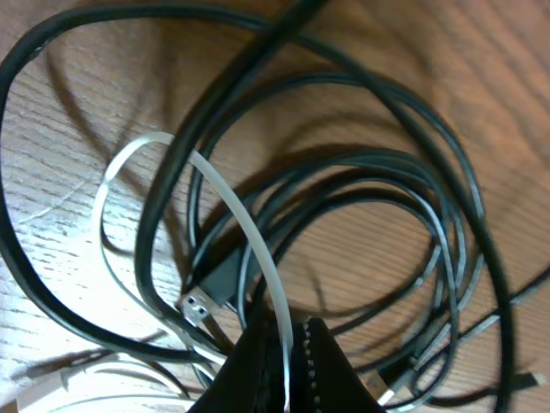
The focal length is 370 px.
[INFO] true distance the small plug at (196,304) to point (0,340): 0.08 m.
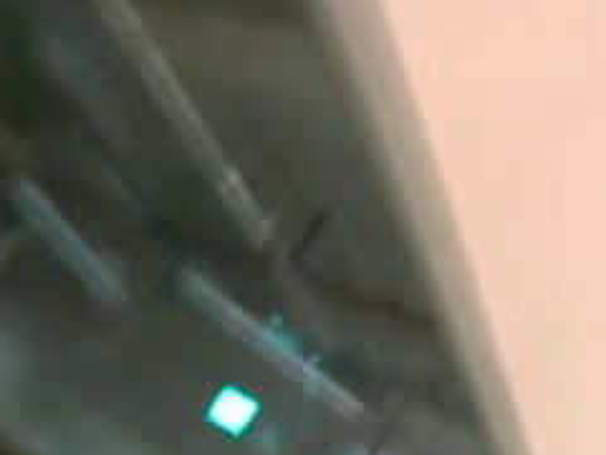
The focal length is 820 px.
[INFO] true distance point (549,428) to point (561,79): 0.75 m.
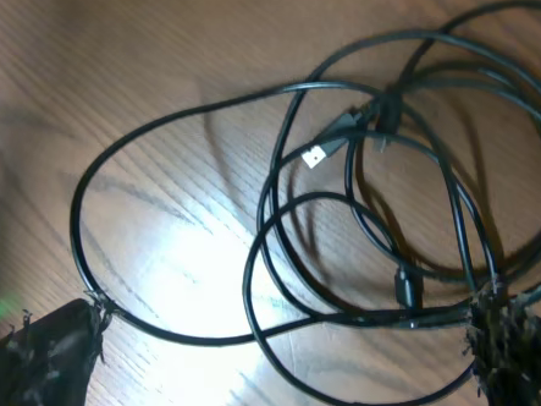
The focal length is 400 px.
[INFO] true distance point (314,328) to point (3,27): 0.31 m.
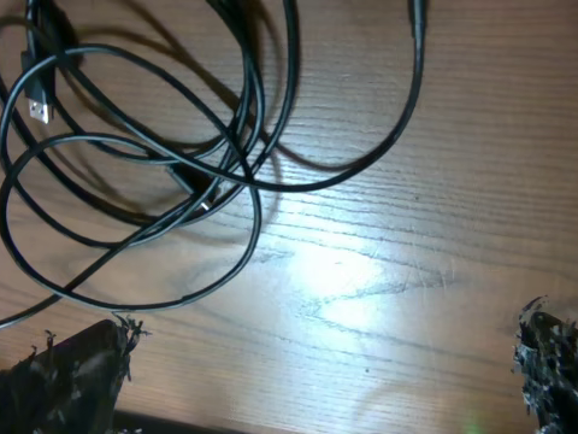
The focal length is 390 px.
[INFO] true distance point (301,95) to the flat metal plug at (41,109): 0.16 m.
